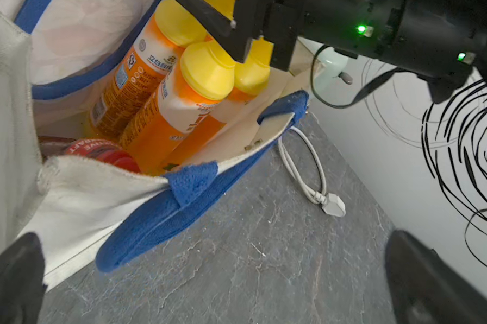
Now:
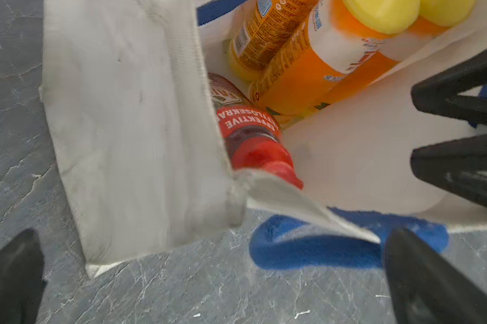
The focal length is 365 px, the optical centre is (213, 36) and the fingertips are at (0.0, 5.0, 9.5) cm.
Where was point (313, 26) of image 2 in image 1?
[161, 96]
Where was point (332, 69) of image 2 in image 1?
[176, 130]
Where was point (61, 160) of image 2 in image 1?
out of view
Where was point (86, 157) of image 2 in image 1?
out of view
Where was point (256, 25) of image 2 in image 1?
[114, 96]
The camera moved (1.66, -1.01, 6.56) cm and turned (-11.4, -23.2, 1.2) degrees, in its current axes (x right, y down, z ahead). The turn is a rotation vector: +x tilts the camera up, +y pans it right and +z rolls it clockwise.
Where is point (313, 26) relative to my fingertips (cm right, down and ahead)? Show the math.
In image 1: (161, 96)
Lens distortion: small
Corrected for the turn = (161, 96) rotated by (11.4, 23.2, -1.2) degrees = (312, 22)
Parallax in y = 22 − 26 = -4 px, too small to triangulate
Estimated depth ≈ 26.7 cm
Right of the camera = (x − centre x) × depth / focal length = (313 − 213) × 26.7 / 365 = 7.3 cm
Down from the camera = (y − centre y) × depth / focal length = (26 − 36) × 26.7 / 365 = -0.7 cm
Offset = (right, down, depth) − fingertips = (7.3, -0.7, 26.7) − (0.0, 5.0, 9.5) = (7.3, -5.7, 17.2) cm
Would the fingertips close on that exact spot? no
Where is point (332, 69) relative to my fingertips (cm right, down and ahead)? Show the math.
In image 1: (176, 130)
Lens distortion: small, but non-square pixels can throw off triangulation
Estimated depth ≈ 27.3 cm
Right of the camera ≈ 8.9 cm
Down from the camera ≈ 2.3 cm
Offset = (right, down, depth) − fingertips = (8.9, 2.3, 27.3) − (0.0, 5.0, 9.5) = (8.9, -2.7, 17.8) cm
Would the fingertips close on that exact spot? no
